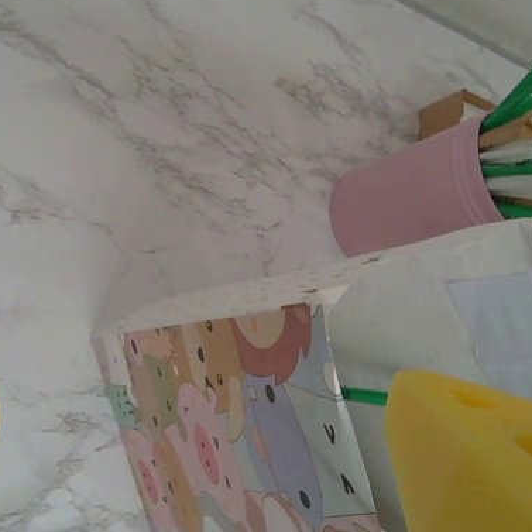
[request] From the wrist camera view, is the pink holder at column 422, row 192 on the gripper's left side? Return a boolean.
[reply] false
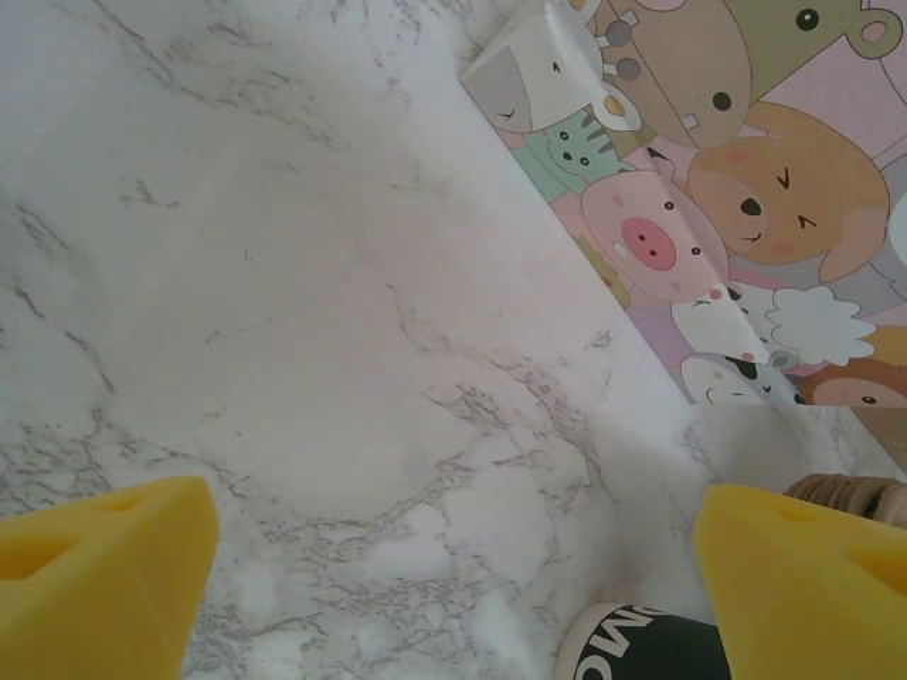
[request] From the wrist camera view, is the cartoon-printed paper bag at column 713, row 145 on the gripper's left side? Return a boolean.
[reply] false
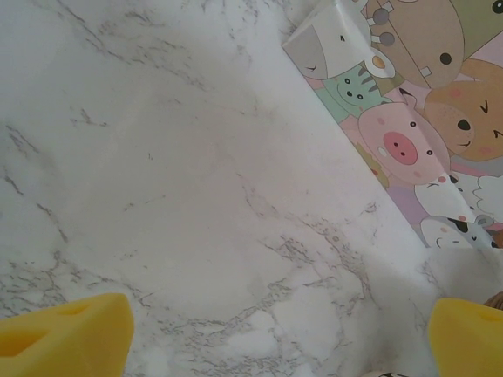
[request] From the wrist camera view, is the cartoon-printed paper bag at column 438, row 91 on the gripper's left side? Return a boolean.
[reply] false
